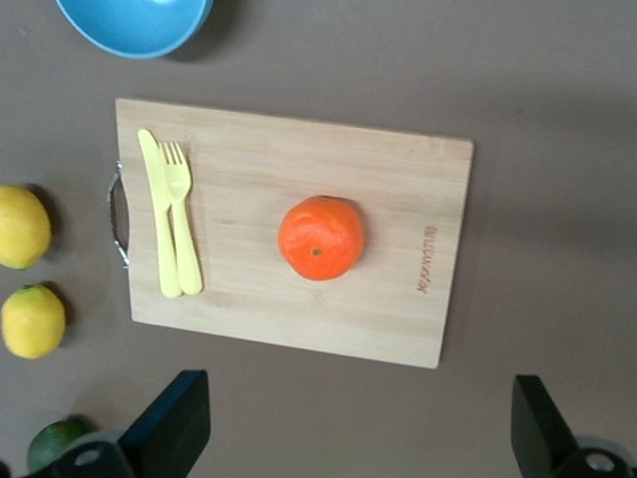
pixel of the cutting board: (250, 236)
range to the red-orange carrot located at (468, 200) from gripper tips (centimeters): no red-orange carrot in this image
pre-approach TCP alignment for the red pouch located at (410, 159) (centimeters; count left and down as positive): not in frame
